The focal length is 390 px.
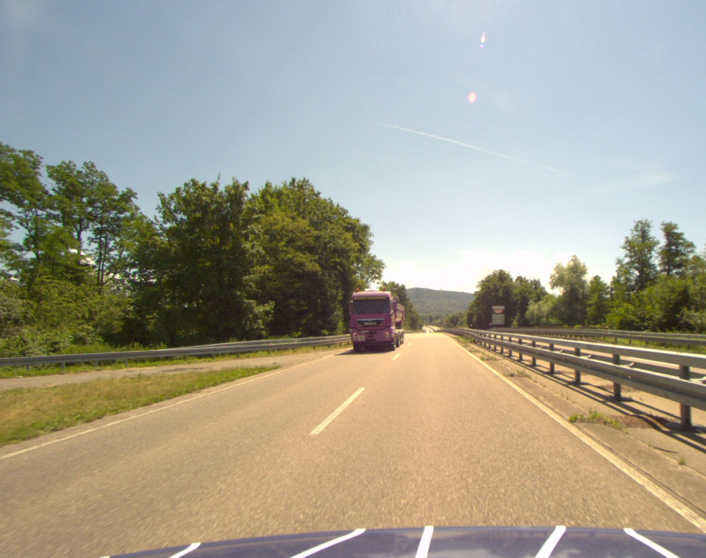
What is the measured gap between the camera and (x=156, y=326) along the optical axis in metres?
23.2

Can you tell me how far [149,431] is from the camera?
700cm

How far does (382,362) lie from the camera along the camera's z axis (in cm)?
1699

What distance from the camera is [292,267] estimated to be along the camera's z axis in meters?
31.1

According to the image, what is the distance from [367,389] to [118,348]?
15330mm

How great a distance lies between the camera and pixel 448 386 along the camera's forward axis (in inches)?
384

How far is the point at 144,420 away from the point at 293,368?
8.60 meters

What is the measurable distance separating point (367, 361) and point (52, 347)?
49.3ft

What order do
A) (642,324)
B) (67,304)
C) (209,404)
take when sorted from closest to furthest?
(209,404) < (642,324) < (67,304)

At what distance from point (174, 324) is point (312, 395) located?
1671cm

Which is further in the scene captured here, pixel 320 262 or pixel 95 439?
pixel 320 262

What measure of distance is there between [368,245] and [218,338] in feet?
65.2

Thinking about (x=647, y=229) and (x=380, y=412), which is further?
(x=647, y=229)

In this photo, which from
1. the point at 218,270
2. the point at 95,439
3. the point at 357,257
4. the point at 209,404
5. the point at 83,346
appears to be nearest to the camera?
the point at 95,439

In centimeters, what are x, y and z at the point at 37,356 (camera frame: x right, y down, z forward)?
(-1350, 361, 1996)

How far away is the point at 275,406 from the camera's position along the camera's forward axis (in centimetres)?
841

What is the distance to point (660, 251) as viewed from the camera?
4972cm

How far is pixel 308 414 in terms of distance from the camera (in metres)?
7.50

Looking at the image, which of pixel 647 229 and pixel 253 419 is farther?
pixel 647 229

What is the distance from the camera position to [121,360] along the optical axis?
18947mm

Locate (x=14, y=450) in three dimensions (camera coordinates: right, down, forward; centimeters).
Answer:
(-473, 251, 637)

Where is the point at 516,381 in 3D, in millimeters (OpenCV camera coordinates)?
(4457, 2769, 9714)

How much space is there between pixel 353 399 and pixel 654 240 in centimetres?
5906
